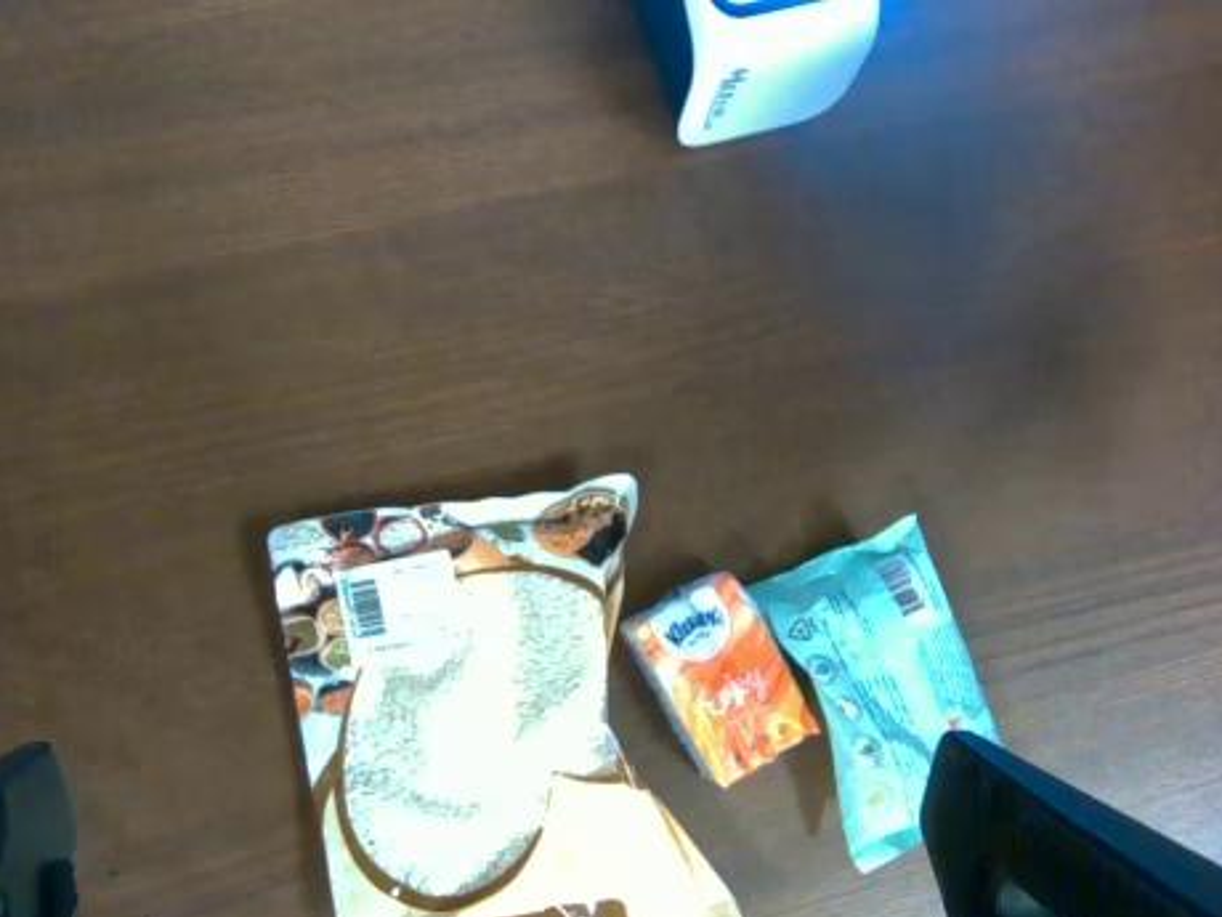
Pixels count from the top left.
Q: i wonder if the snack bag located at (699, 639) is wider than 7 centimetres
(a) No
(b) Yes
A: a
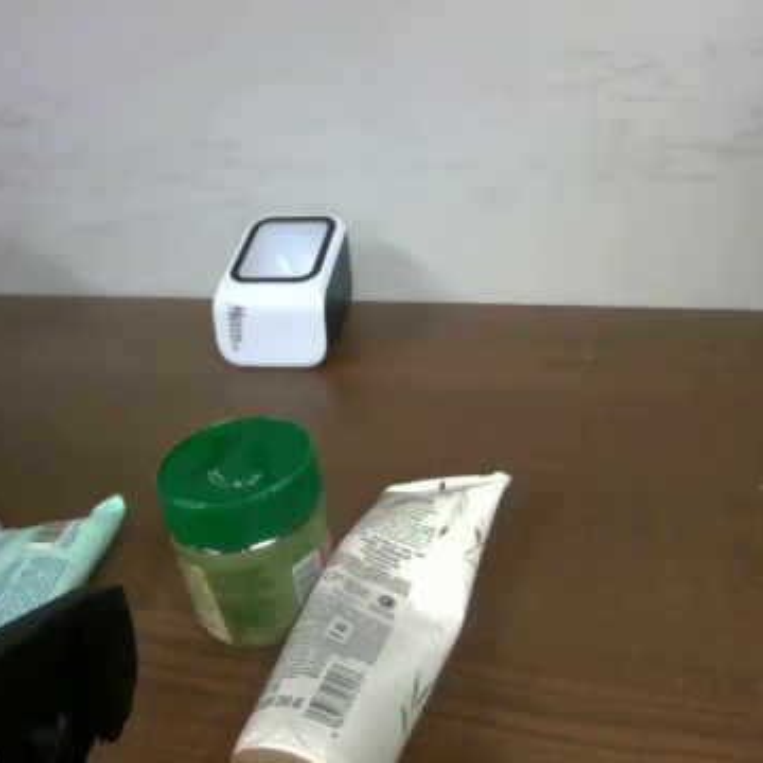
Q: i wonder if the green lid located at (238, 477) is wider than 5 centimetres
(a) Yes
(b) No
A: a
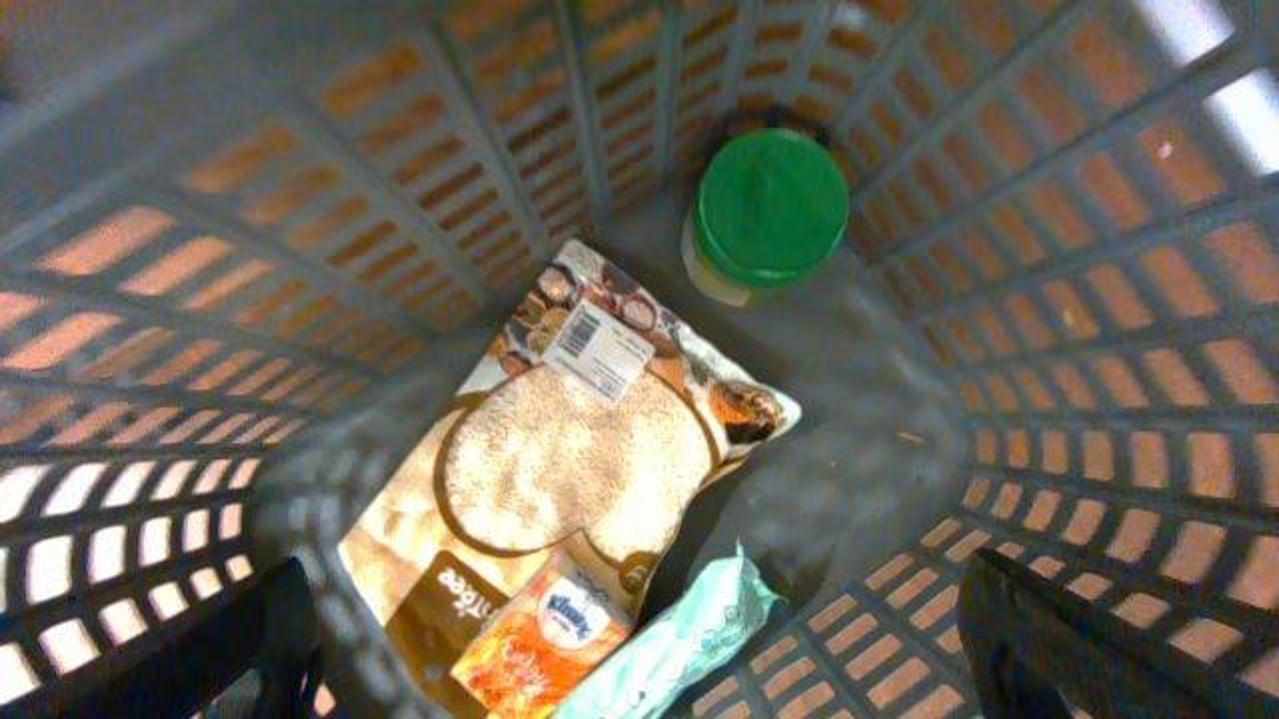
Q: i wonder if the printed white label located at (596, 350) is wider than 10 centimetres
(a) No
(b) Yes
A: a
